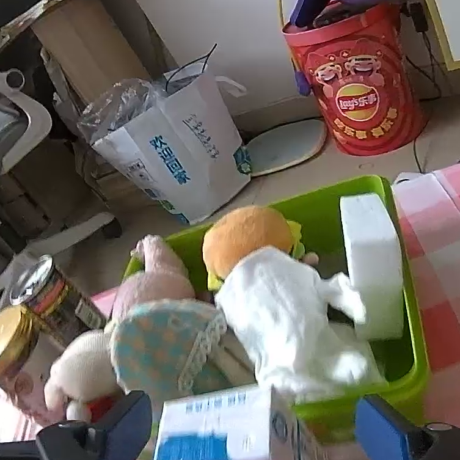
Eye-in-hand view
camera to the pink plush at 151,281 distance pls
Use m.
The depth of the pink plush at 151,281 is 0.364 metres.
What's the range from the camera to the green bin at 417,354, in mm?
The green bin at 417,354 sits 229 millimetres from the camera.
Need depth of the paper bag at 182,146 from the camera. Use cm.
The z-distance from the camera to the paper bag at 182,146 is 107.8 centimetres.
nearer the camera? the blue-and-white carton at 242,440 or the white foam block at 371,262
In the depth comparison of the blue-and-white carton at 242,440 and the white foam block at 371,262, the closer one is the blue-and-white carton.
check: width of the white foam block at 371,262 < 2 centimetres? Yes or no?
no
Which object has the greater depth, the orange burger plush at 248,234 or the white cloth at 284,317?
Comparing the white cloth at 284,317 and the orange burger plush at 248,234, the more distant object is the orange burger plush.
